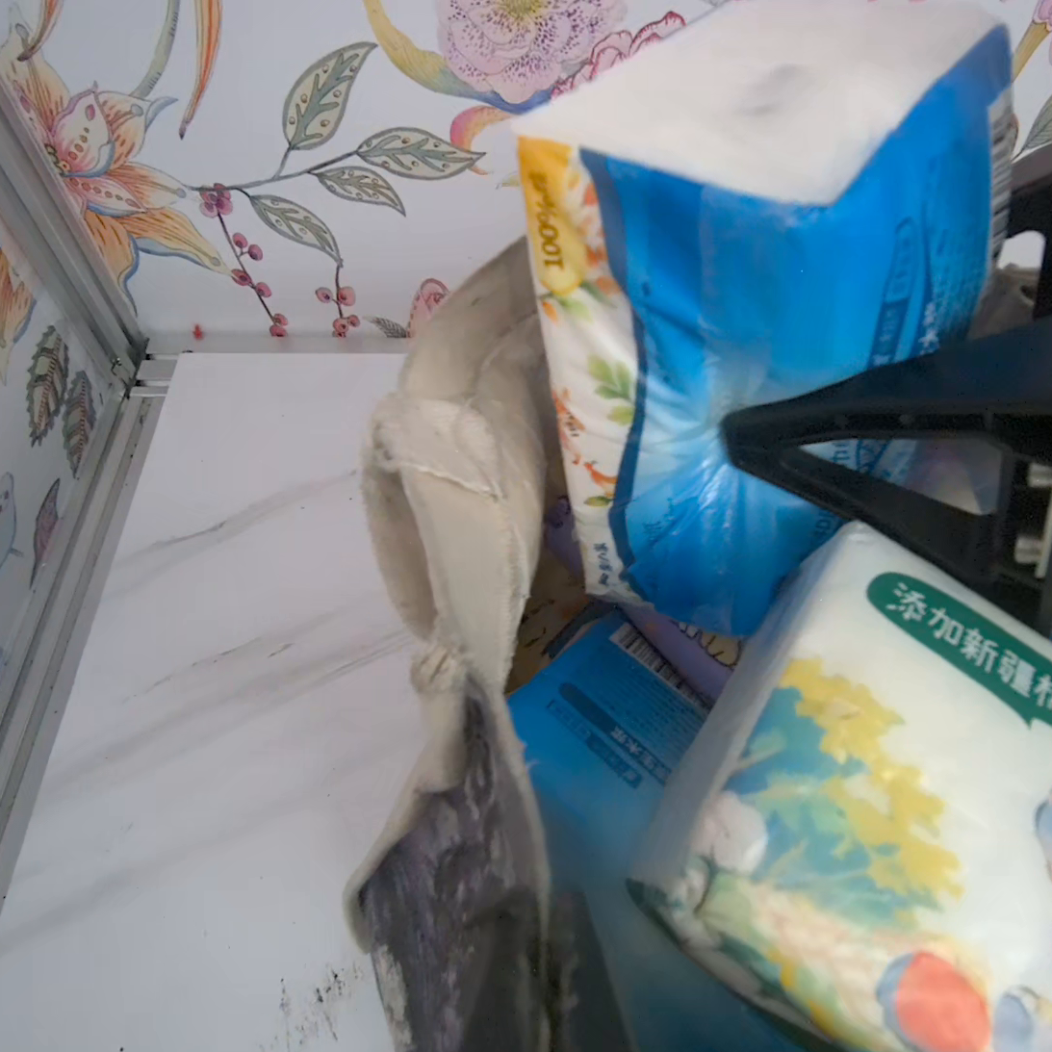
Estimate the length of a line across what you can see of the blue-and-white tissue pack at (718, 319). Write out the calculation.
Actual span ≈ 9.3 cm
Opposite edges: (544, 339), (982, 291)
Apparent span = √((982 − 544)² + (339 − 291)²) = 441 px
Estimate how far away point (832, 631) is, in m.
0.124
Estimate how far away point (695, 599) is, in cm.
18.0
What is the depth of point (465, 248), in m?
0.533
